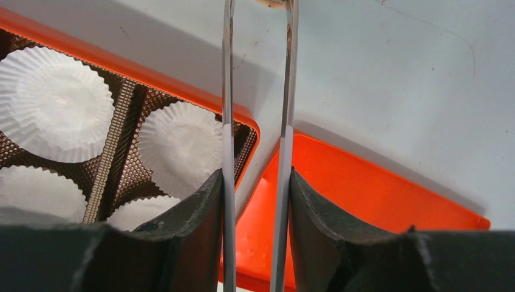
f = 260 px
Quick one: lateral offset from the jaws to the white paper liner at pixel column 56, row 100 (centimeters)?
left by 17.4
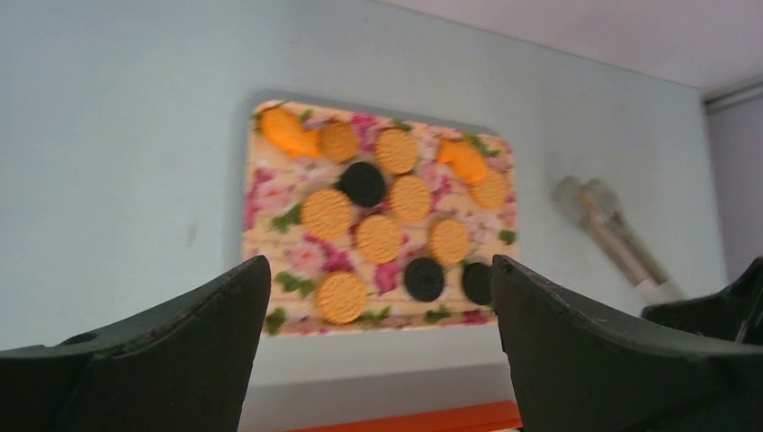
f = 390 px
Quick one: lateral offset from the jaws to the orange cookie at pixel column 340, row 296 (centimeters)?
left by 3.8
